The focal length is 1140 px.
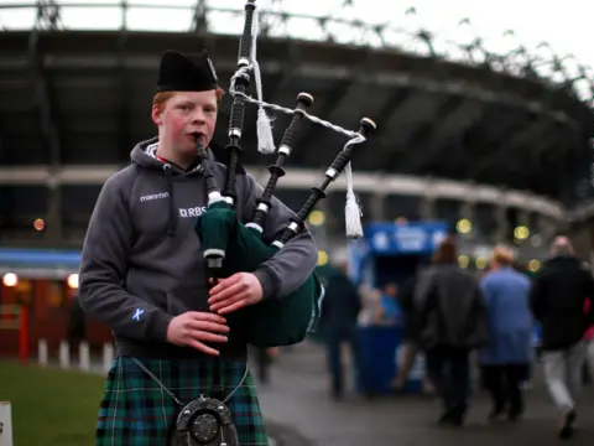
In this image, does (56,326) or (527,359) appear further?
(56,326)

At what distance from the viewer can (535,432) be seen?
411 inches

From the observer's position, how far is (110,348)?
25430 millimetres

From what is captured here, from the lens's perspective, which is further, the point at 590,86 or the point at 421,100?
the point at 590,86

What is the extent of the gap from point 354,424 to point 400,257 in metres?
8.39

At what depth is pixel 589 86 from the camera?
187 feet

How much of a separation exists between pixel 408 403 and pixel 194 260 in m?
11.4

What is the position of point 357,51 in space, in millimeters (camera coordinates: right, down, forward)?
(2223, -6349, 42219)

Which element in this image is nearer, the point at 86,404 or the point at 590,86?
the point at 86,404

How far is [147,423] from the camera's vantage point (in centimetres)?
326

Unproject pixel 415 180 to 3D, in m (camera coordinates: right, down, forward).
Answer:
(5.31, -1.92, 51.14)

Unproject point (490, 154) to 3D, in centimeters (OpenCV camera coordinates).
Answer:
(883, -313, 5189)

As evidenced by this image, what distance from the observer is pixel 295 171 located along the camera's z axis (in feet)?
155

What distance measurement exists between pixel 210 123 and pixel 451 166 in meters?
49.6

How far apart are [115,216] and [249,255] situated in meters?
0.42

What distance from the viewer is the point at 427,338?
11.8 m

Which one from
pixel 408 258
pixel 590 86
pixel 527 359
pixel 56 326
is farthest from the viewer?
pixel 590 86

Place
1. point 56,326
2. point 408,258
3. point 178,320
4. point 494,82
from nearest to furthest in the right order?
point 178,320, point 408,258, point 56,326, point 494,82

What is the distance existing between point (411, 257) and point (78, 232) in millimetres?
29507

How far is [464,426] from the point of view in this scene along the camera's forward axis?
11.3m

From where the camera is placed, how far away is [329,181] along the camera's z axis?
3364 millimetres

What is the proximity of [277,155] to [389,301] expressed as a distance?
1340cm

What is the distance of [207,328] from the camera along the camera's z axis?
308cm
